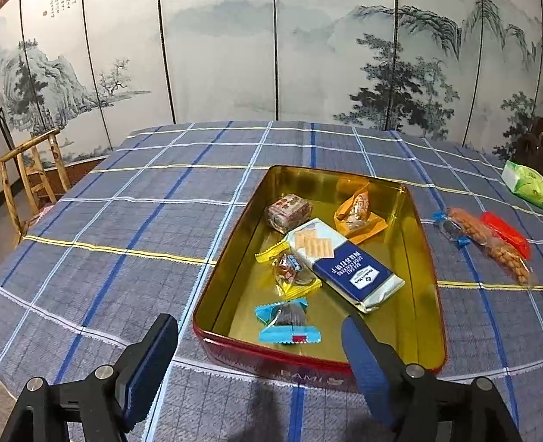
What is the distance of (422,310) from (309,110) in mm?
1067

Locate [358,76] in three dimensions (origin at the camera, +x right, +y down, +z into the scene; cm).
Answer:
(36.9, -61.7, 96.1)

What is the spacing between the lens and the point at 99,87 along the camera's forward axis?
3.554 feet

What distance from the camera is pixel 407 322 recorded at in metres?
0.203

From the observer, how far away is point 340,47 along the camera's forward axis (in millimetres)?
898

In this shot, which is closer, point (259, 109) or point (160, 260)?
point (160, 260)

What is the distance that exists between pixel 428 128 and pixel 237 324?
4.159 ft

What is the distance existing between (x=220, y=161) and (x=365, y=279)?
1.098 ft

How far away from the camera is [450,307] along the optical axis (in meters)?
0.213

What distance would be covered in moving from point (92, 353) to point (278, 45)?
115.4 centimetres

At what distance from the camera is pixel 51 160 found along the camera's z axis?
1.345 metres

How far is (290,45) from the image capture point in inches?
36.57

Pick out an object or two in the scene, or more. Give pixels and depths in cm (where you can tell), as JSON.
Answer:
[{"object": "red packet", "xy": [508, 233]}, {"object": "red-brown wrapped cake", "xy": [289, 212], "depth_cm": 29.0}, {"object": "green packet", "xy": [527, 179]}, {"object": "orange-wrapped snack", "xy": [357, 213], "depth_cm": 28.0}, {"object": "blue-and-white cracker pack", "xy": [344, 265], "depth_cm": 23.8}, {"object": "blue-wrapped candy", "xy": [288, 321], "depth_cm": 18.2}]

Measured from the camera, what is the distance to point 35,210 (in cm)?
90.2

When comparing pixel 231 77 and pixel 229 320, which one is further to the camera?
pixel 231 77

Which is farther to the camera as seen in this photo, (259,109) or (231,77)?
(259,109)

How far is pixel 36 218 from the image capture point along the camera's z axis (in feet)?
2.885

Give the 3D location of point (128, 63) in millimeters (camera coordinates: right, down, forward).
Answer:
(-683, -798, 998)
